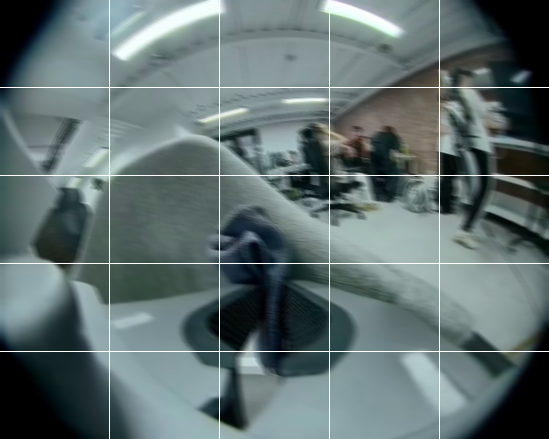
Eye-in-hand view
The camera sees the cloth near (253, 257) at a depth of 0.1 m.
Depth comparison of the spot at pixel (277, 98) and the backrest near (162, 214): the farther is the spot at pixel (277, 98).
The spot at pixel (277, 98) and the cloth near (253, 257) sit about 4.1 m from each other.
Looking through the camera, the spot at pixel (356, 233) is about 1.2 m away.
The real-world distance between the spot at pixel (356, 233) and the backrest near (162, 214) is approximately 1.4 m.
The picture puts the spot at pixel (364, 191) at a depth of 1.6 m.
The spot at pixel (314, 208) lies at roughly 2.2 m from the camera.
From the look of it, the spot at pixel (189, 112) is 2.4 m from the camera.
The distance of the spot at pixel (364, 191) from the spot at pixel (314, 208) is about 0.8 m.
